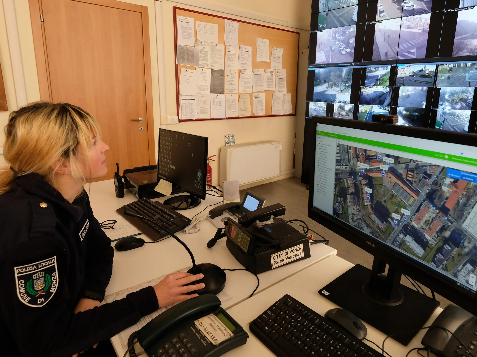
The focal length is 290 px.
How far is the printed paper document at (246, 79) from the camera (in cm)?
359.8
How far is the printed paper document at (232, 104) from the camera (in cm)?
352.7
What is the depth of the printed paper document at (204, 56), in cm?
318.2
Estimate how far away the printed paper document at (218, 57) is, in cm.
329.3
